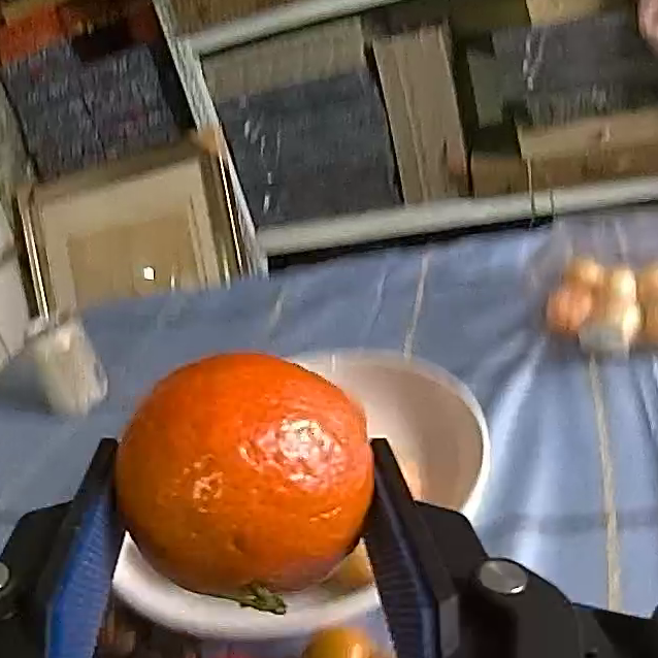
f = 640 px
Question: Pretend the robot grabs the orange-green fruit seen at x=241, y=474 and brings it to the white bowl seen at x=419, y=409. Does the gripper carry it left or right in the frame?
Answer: right

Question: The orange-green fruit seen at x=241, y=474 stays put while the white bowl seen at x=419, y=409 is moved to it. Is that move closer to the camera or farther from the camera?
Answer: closer

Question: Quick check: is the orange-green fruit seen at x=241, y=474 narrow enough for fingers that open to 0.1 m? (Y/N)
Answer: Y

